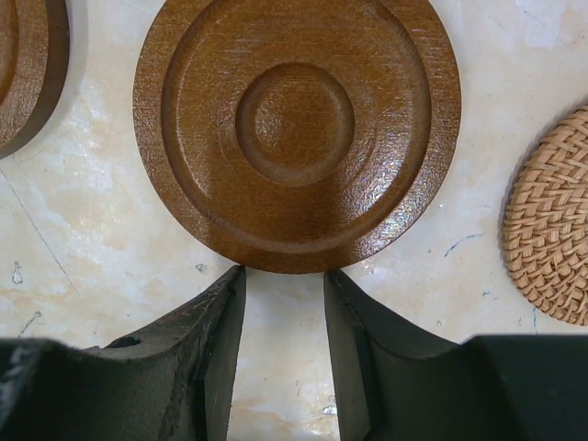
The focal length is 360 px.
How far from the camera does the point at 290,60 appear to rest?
0.381 ft

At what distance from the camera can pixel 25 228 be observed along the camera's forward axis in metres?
0.14

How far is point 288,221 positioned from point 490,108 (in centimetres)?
8.4

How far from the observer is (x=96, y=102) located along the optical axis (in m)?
0.13

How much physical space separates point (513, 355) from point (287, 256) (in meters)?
0.11

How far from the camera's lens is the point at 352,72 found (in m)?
0.12

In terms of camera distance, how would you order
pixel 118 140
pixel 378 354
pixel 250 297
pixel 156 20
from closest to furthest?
pixel 378 354
pixel 156 20
pixel 118 140
pixel 250 297

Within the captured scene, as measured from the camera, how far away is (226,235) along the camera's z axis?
13.5cm

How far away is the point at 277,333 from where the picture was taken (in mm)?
160

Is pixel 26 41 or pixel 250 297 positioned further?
pixel 250 297

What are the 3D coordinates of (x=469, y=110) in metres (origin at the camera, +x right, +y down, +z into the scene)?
(0.064, -0.041, 0.130)

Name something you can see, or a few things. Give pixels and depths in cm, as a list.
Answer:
- tan woven rattan coaster (551,220): 13.9 cm

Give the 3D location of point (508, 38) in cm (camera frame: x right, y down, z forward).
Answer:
(7.4, -6.4, 12.2)

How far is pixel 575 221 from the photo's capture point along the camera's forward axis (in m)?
0.14

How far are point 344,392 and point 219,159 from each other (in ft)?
0.28

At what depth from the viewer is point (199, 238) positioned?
13.5 cm

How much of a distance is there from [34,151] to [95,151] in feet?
0.07

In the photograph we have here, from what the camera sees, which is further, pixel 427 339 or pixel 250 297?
pixel 250 297
